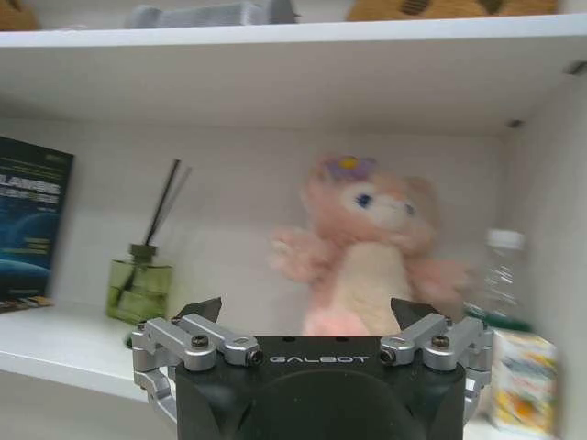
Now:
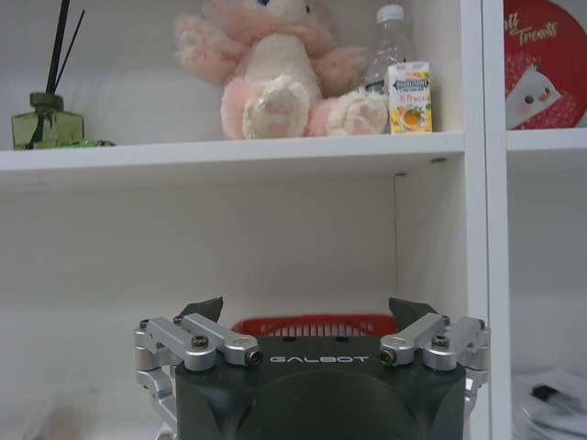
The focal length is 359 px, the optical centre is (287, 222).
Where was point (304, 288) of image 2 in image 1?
out of view
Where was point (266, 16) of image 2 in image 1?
[364, 221]
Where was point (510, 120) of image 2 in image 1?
out of view
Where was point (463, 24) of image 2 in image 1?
out of view
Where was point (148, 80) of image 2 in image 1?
[237, 233]
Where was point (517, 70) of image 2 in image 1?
out of view
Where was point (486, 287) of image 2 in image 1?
out of view
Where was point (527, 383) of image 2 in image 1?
out of view
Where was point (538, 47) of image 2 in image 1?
out of view
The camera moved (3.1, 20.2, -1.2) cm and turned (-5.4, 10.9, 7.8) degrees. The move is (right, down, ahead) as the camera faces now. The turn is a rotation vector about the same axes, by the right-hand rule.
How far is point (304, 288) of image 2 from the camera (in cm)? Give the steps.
Same point in image 1: out of view, so can't triangulate
Depth ≈ 55.0 cm
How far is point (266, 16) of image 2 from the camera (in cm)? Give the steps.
Same point in image 1: (364, 221)
Lens distortion: small
Corrected for the turn = (364, 221) rotated by (5.4, -10.9, -7.8) degrees = (292, 182)
Disparity in y = 182 − 16 = 166 px
Pixels from centre = 182 − 222 = -40 px
Depth = (focal length × move down − pixels from centre × move ahead) / disparity = (359 × 20.2 − (-40) × (-1.2)) / 166 = (7251.8 − 48) / 166 = 7203.8 / 166 = 43.4 cm
